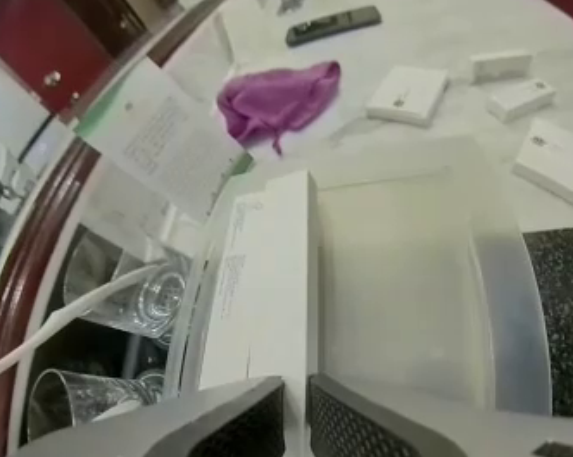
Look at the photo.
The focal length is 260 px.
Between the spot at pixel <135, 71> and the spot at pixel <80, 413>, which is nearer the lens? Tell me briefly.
Closer: the spot at pixel <80, 413>
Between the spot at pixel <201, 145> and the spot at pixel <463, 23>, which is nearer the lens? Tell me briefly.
Closer: the spot at pixel <201, 145>
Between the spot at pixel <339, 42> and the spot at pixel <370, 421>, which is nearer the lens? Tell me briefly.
Closer: the spot at pixel <370, 421>
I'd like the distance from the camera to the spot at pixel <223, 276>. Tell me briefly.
About 149 mm from the camera.
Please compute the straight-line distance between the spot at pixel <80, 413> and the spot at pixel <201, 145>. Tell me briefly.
Estimated: 236 mm.
